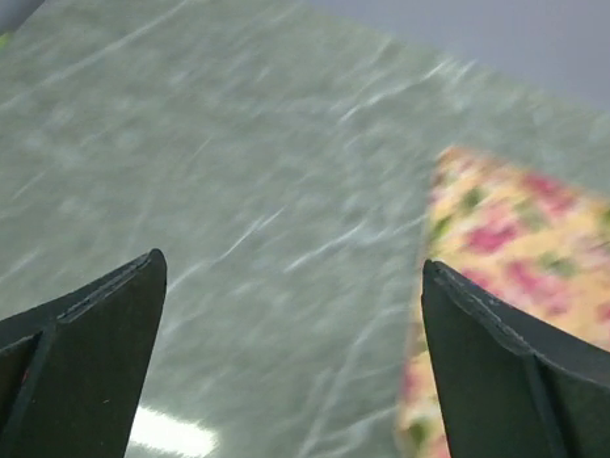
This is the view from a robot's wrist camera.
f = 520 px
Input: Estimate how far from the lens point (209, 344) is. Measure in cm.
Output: 37
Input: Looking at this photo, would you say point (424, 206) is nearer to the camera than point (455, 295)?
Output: No.
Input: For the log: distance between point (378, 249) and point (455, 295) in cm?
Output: 33
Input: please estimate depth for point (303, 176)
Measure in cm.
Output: 46
